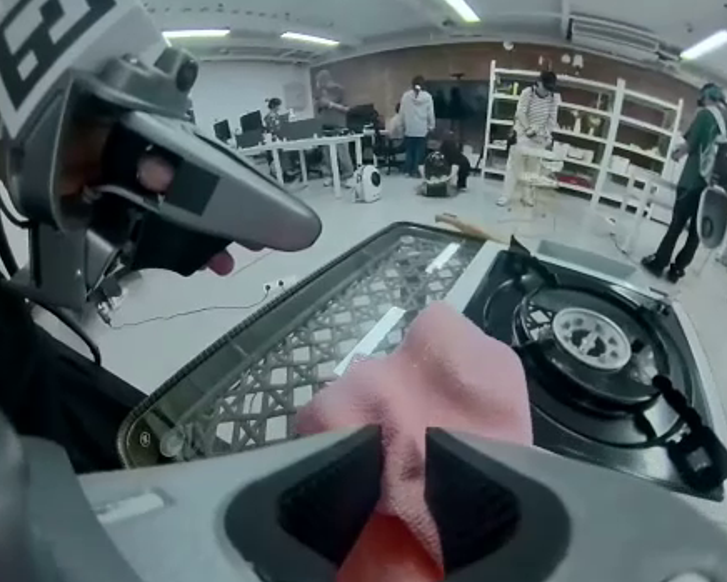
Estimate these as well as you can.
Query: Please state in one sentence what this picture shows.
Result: The picture shows a gripper holding a pink cloth beside a portable stove and a latticed rack or tray, with several people in a room behind.
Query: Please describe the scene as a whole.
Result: In the foreground, a gripper holds a piece of fabric near a cooking appliance and a dark-rimmed item with a lattice pattern. Behind them is a bright indoor workspace with a pale floor, white tables and white shelving. Several people are standing, sitting or crouching in the background.
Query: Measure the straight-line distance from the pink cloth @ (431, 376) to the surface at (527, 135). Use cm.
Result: 310.3 centimetres
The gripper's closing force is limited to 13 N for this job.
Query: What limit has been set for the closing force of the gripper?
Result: 13 N
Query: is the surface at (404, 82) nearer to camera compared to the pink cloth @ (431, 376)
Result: nope
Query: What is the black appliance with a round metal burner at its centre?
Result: It is a portable gas stove.
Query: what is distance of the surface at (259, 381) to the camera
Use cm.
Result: 27.0 centimetres
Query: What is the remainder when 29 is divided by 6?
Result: The remainder is 5.
